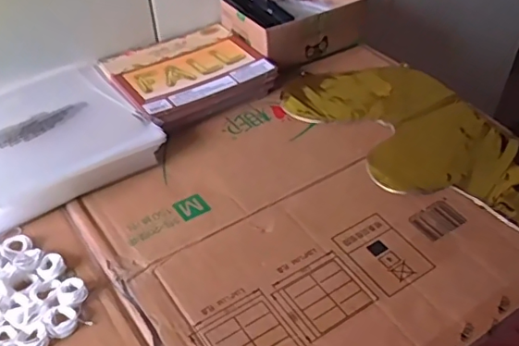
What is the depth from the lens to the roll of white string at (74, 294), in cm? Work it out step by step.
Edge pixels: (56, 292), (88, 292)
Actual size parallel to the image plane ≈ 3.1 cm
Size in pixels = 88 − 56 = 32 px
Focal length ≈ 530 px
Depth = focal length × actual size ÷ size in pixels = 530 × 3.1 ÷ 32 = 51.3 cm
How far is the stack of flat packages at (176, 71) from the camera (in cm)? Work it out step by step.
Edge pixels: (97, 66), (277, 76)
Actual size parallel to the image plane ≈ 24.7 cm
Size in pixels = √((277 − 97)² + (76 − 66)²) = 180 px
Depth = focal length × actual size ÷ size in pixels = 530 × 24.7 ÷ 180 = 72.7 cm
